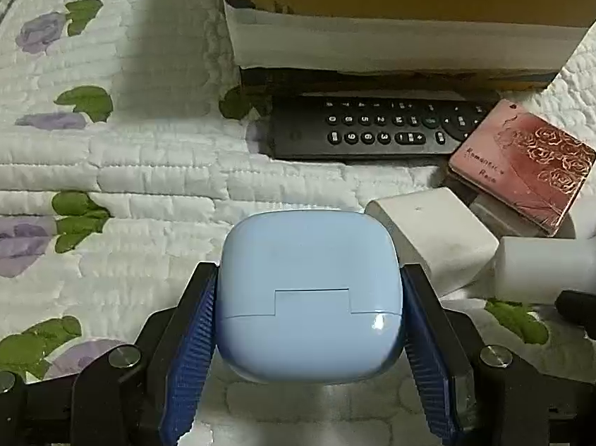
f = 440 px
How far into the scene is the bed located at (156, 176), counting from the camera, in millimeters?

approx. 196mm

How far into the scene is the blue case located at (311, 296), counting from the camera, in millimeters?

approx. 96mm

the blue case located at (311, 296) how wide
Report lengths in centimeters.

approx. 4.4cm

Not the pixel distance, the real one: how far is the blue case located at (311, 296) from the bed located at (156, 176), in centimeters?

approx. 12.6cm

